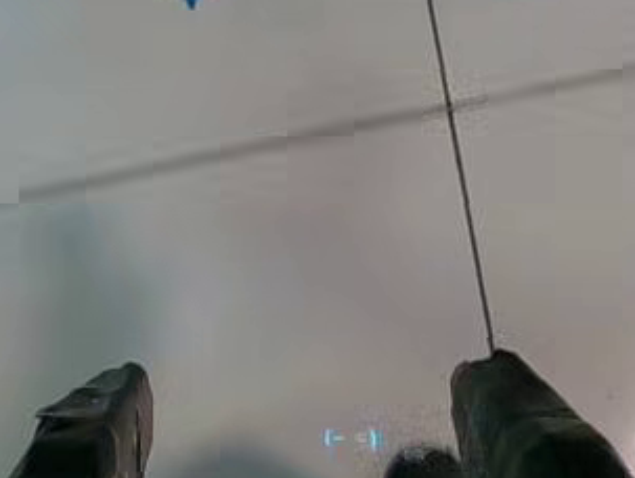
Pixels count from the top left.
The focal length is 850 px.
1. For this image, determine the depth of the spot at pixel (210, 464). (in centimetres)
Around 66.2cm.
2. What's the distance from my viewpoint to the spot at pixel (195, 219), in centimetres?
Around 69.5cm.
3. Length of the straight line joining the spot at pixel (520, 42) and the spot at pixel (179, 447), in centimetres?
Around 41.9cm.
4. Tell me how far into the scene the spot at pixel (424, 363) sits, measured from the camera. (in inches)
Around 25.8in.
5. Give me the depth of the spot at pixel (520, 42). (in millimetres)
Around 683mm.
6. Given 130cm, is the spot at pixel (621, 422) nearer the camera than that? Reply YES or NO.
YES.
